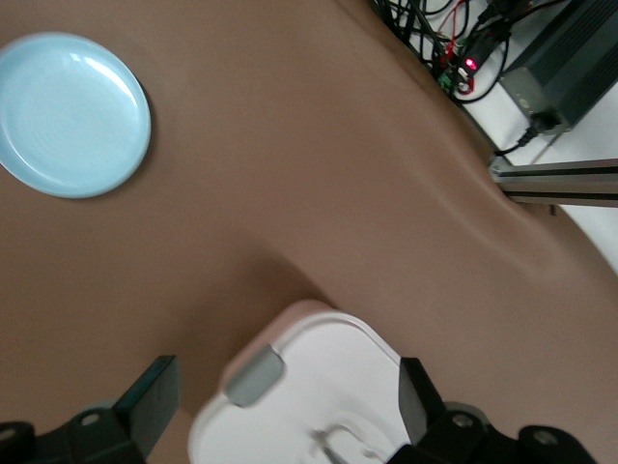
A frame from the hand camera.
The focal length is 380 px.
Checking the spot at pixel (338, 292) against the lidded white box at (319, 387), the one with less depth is the lidded white box at (319, 387).
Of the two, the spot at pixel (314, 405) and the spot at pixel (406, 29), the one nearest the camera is the spot at pixel (314, 405).
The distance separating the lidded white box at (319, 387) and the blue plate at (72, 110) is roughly 0.434 meters.
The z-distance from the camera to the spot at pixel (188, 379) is 0.522 meters.
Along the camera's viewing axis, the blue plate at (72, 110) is 0.450 meters out.
